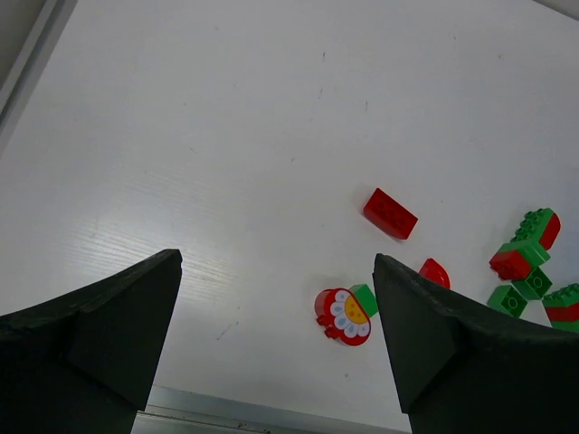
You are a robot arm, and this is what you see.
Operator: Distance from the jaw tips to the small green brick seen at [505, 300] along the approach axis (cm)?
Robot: 11.9 centimeters
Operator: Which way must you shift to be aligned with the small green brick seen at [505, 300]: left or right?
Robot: right
